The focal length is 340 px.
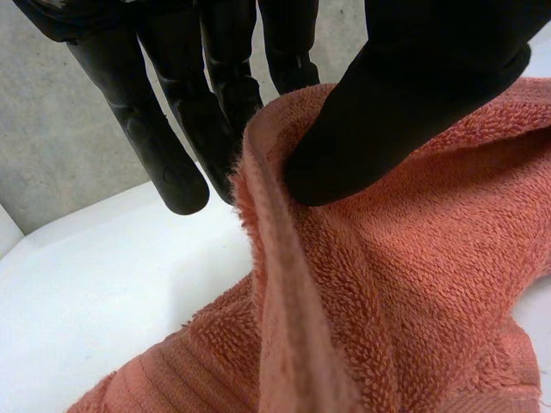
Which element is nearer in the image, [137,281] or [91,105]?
[137,281]

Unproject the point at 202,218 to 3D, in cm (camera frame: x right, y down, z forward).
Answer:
(-8.2, 1.1, 37.8)

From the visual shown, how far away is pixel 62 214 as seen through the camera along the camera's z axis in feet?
1.937

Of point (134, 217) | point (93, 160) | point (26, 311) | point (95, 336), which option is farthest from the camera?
point (93, 160)

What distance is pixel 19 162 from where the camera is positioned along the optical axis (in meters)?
0.549

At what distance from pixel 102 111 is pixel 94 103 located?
0.055 ft

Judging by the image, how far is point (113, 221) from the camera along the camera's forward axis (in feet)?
1.556

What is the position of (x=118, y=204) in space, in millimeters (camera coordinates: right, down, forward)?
(-256, -8, 547)

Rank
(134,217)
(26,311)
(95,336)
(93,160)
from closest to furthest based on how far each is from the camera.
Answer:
(95,336)
(26,311)
(134,217)
(93,160)

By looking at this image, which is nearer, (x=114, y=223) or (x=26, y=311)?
(x=26, y=311)

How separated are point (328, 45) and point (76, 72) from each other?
1.406 ft

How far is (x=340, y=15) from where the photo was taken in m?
0.603

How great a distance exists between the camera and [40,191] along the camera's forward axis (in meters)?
0.571

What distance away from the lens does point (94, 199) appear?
597 mm

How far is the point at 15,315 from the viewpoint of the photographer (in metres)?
0.319

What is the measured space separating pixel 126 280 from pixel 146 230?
10.5 centimetres

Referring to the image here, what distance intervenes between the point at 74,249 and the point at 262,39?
443 millimetres

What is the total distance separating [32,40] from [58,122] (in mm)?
121

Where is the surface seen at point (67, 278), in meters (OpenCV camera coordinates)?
(-0.220, 0.073, 0.354)

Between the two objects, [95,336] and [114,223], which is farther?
[114,223]

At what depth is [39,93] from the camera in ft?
1.721

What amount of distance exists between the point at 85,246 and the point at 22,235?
0.775ft

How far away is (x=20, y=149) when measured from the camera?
1.781 feet
